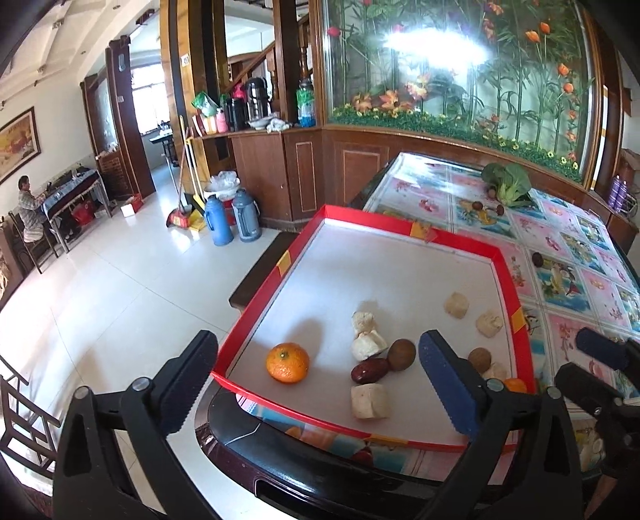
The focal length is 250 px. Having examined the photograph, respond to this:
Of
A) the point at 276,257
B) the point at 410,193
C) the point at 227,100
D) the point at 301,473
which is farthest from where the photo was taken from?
the point at 227,100

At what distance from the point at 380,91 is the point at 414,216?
117.7 cm

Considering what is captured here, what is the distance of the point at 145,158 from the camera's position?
2.525m

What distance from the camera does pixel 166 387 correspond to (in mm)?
61

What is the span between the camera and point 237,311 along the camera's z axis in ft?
3.989

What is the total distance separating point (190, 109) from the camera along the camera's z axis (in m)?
1.424

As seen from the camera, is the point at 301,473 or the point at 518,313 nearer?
the point at 301,473

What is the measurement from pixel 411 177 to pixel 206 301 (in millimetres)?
1195

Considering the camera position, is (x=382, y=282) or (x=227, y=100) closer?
(x=382, y=282)

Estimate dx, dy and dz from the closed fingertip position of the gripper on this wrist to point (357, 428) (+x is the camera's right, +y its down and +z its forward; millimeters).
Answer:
(29, 84, 17)

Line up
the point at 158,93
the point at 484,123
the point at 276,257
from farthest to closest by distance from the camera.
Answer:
1. the point at 158,93
2. the point at 484,123
3. the point at 276,257

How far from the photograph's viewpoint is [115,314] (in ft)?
3.810

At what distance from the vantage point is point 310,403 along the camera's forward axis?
16.4cm

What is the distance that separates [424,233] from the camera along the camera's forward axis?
304mm

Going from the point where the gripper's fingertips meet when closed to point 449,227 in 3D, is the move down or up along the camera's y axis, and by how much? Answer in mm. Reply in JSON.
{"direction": "up", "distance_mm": 95}

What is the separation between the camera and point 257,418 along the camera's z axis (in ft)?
0.510

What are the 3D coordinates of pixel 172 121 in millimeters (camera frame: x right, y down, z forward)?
(-1230, -1205, 1564)

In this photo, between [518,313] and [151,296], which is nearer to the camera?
[518,313]

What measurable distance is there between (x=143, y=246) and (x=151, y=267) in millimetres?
417

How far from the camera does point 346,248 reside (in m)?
0.304

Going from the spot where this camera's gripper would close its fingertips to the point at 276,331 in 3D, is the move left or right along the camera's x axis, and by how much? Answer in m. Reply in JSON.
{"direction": "left", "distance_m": 0.037}

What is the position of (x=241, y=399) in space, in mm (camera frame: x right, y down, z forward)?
(-60, 107, 166)

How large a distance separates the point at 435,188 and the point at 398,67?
106.5 cm

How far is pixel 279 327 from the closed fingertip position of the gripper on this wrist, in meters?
0.096

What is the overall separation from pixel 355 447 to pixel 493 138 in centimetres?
153.6

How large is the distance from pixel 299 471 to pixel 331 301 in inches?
6.26

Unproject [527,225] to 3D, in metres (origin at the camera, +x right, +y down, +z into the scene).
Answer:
(0.442, -0.082, 0.372)
